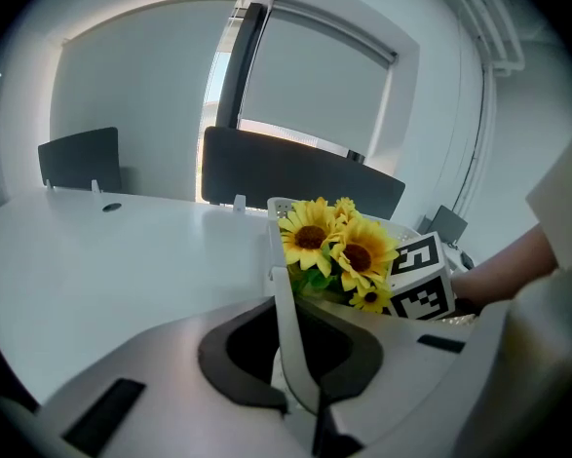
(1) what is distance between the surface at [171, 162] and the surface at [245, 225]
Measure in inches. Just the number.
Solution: 18.8
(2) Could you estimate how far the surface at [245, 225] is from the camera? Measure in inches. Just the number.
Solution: 16.1
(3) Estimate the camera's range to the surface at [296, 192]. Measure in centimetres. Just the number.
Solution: 47.5
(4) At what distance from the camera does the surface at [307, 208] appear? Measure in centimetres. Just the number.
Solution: 15.5
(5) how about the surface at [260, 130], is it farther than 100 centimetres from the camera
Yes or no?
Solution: No
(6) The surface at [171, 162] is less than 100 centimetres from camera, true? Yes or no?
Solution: Yes
